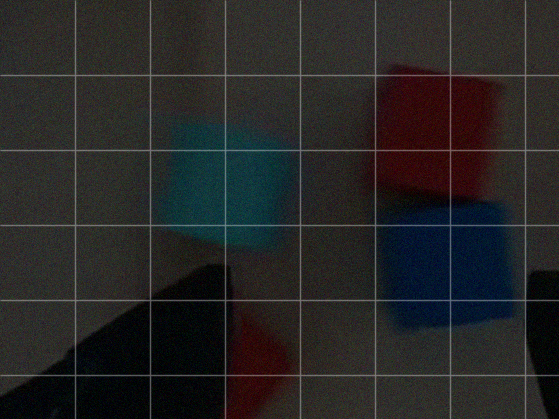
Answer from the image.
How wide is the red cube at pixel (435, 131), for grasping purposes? The span of the red cube at pixel (435, 131) from edge to edge is 3.2 centimeters.
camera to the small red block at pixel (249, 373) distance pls Along the camera's viewing axis, the small red block at pixel (249, 373) is 18.9 centimeters out.
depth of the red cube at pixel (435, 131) Measured from the camera, the red cube at pixel (435, 131) is 18.2 centimeters away.
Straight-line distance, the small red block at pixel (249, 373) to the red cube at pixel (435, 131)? In the real scene, the small red block at pixel (249, 373) and the red cube at pixel (435, 131) are separated by 7.9 centimeters, point to point.
